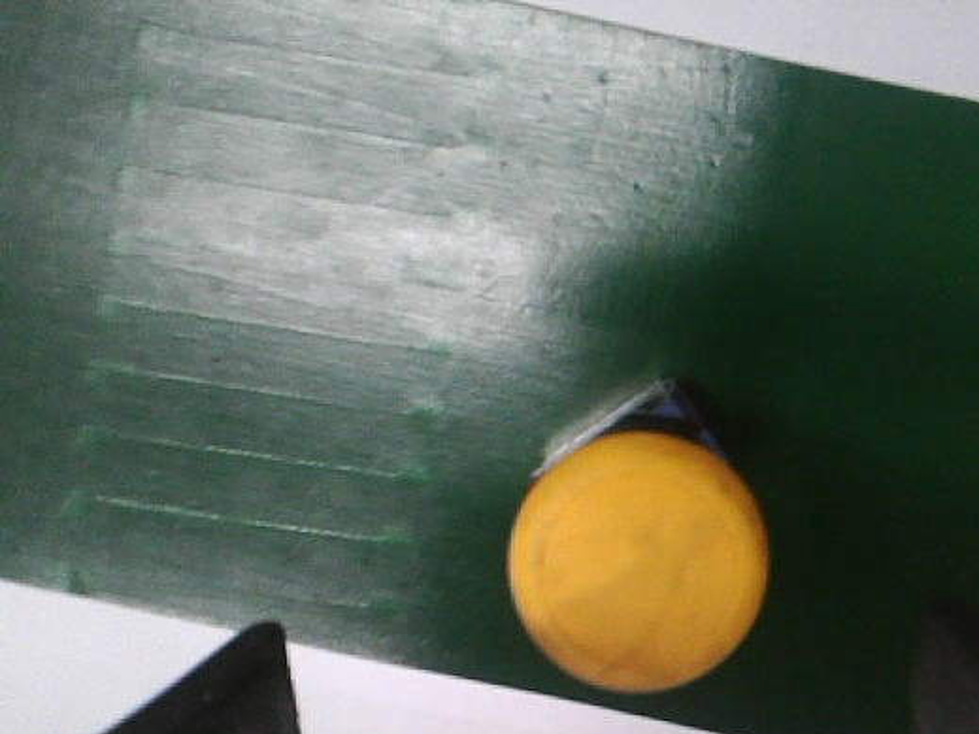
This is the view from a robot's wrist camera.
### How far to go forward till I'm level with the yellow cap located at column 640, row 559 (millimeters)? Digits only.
19

